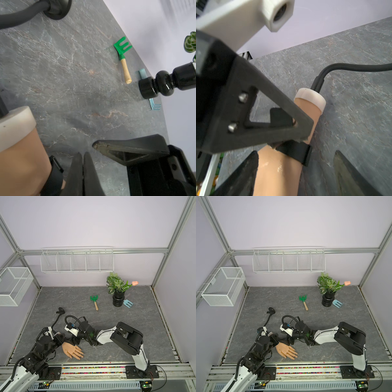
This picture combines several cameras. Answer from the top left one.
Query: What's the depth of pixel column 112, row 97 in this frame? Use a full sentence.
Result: The camera sees pixel column 112, row 97 at a depth of 329mm.
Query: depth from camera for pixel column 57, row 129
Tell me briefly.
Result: The scene depth at pixel column 57, row 129 is 166mm.
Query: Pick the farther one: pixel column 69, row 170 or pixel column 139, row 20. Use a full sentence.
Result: Depth comparison of pixel column 69, row 170 and pixel column 139, row 20: the farther is pixel column 139, row 20.
